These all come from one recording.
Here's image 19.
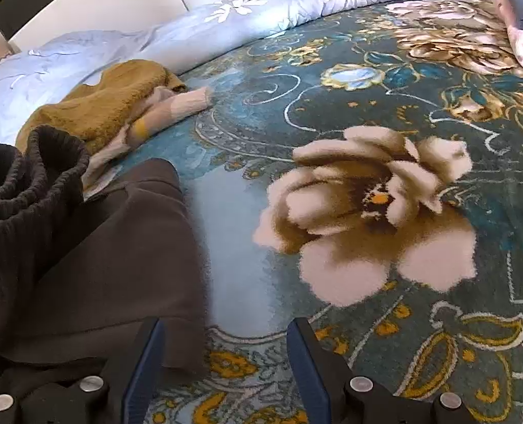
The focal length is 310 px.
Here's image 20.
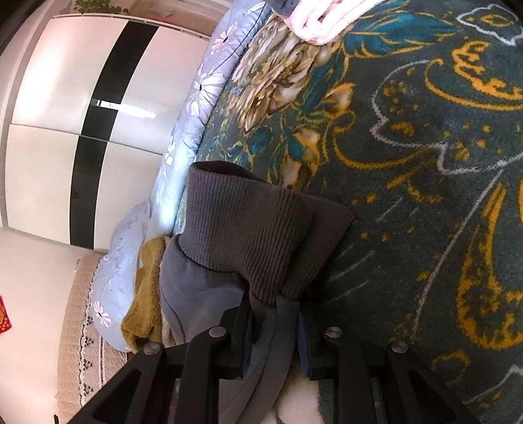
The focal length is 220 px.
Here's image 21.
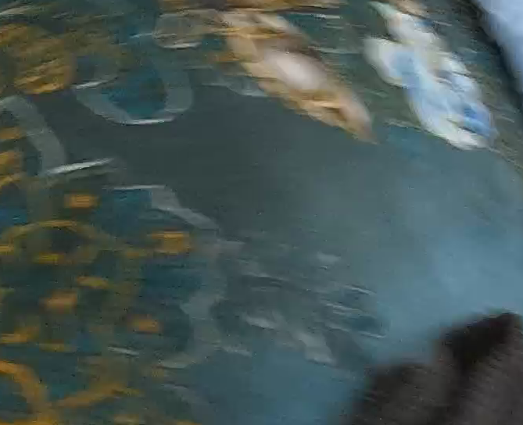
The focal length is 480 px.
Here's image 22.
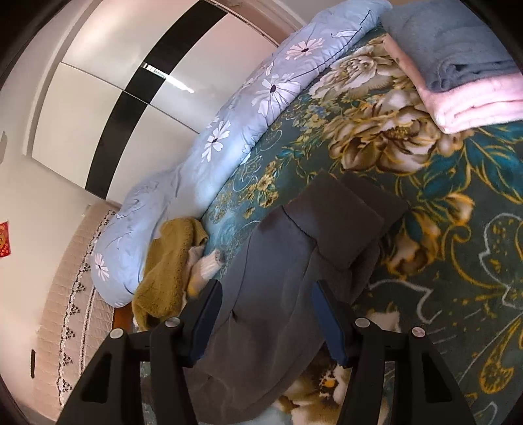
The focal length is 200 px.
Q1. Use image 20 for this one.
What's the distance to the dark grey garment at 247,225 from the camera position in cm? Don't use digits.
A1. Ten centimetres

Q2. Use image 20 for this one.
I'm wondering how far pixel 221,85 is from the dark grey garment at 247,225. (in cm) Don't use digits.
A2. Fifty-one centimetres

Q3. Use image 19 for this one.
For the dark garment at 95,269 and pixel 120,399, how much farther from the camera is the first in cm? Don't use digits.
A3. Ten centimetres

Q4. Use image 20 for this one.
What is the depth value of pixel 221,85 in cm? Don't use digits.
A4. Forty-eight centimetres

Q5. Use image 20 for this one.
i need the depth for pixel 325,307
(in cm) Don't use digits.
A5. Ten centimetres

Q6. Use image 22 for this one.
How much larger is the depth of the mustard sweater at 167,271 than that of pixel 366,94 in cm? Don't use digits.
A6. Seventeen centimetres

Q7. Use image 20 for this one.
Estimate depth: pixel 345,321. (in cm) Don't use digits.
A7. Nine centimetres

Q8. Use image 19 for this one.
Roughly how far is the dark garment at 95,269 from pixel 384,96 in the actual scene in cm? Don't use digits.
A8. Twenty-eight centimetres

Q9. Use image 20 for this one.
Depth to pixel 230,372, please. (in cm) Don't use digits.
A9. Six centimetres

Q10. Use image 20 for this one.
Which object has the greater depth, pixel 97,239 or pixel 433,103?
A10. Pixel 97,239

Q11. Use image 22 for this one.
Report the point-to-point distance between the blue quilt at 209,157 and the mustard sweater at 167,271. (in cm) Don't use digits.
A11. Thirty-seven centimetres

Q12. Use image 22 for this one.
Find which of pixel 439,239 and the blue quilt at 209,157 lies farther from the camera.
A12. The blue quilt at 209,157

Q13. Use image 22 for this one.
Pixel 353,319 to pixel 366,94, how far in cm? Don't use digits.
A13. Thirty-five centimetres

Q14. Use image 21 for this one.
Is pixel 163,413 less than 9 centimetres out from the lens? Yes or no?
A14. No

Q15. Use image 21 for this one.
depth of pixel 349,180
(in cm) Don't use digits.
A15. Thirty-one centimetres

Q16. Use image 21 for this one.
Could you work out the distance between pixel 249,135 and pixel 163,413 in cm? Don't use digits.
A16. Seventeen centimetres

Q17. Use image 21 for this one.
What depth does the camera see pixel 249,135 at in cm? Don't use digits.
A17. Twenty-eight centimetres

